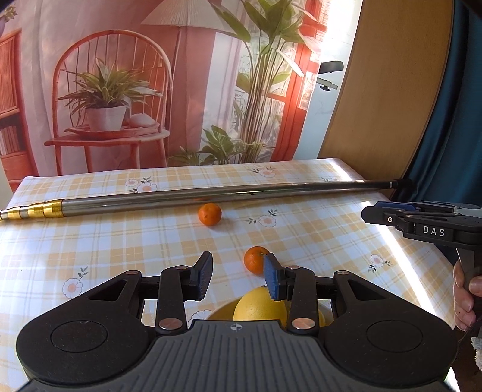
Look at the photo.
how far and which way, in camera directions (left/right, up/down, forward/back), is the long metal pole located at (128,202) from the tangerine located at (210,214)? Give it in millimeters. 134 mm to the left / 18 mm up / 5 mm back
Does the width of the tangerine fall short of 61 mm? yes
